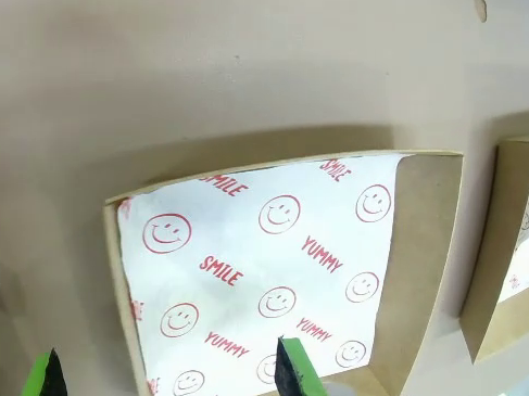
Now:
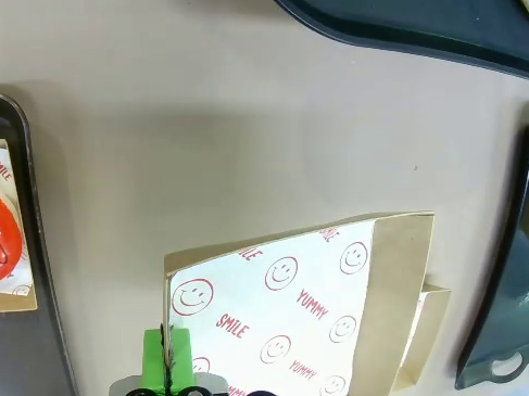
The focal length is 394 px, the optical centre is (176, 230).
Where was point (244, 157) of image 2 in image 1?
out of view
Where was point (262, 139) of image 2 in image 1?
out of view
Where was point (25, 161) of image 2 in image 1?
out of view
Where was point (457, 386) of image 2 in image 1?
out of view
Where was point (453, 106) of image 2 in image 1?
out of view
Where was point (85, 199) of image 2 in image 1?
out of view
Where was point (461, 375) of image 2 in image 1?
out of view
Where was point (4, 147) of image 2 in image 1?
out of view
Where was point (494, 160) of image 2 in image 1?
out of view
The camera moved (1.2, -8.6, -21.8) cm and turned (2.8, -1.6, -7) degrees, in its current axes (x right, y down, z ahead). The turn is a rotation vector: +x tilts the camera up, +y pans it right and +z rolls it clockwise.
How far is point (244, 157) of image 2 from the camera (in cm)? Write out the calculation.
Match in image 1: out of view, so can't triangulate
Depth by eye ≈ 31.3 cm
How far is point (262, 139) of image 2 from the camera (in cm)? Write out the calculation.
Match in image 1: out of view, so can't triangulate
Depth by eye ≈ 30.7 cm
